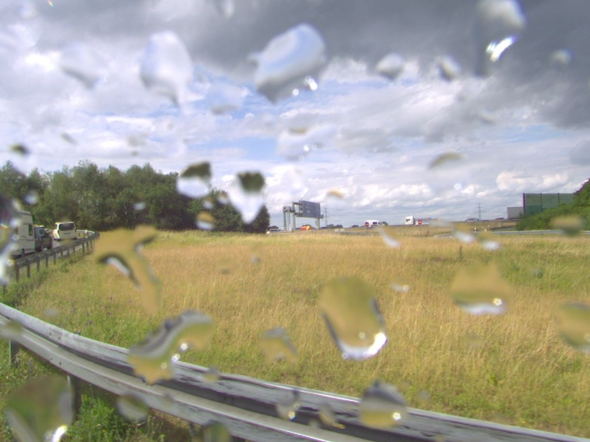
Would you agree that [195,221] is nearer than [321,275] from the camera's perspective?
No

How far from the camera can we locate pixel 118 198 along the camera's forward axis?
7333cm

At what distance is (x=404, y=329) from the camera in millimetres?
9058

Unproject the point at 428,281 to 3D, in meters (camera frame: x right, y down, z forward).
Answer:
(5.10, 2.22, 18.95)

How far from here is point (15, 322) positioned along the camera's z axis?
4876 millimetres

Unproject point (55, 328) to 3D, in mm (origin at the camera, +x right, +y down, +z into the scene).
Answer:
(-3787, 1628, 7277)

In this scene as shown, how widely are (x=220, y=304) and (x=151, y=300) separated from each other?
5.43 feet

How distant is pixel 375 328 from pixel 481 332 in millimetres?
1923

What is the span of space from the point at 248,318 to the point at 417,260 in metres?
15.7

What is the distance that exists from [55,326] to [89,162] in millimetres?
77483

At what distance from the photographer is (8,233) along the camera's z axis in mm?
22541

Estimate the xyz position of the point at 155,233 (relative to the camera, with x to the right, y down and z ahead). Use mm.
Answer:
(-19173, 1608, 64585)

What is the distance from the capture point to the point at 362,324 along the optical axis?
30.0 ft

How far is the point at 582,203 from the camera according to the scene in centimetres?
7322

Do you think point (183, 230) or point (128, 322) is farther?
point (183, 230)

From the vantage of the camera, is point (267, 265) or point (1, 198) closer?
point (267, 265)

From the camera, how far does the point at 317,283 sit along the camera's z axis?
650 inches

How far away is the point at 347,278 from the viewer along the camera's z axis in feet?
58.7

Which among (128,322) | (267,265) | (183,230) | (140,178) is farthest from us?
(140,178)

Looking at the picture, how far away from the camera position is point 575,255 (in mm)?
25618

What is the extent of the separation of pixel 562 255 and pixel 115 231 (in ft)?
183

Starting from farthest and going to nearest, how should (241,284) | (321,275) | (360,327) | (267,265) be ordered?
(267,265) → (321,275) → (241,284) → (360,327)

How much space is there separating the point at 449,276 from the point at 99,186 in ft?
223
